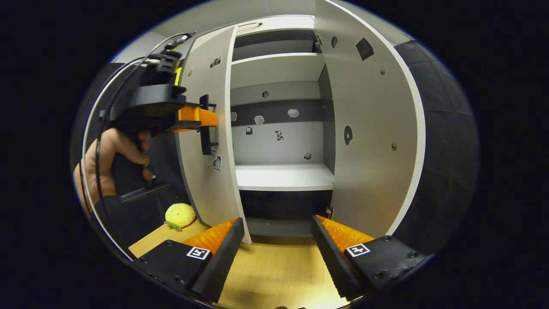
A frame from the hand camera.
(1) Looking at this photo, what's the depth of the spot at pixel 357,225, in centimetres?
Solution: It's roughly 18 cm from the lens.
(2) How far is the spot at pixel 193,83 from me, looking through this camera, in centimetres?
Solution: Looks like 27 cm.
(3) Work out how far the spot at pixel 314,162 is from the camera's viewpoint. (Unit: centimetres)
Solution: Estimated at 65 cm.
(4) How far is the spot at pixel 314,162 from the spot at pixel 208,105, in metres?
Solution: That's roughly 0.55 m.
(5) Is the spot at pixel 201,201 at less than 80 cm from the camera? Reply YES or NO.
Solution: YES
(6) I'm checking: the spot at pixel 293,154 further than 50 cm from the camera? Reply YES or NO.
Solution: YES
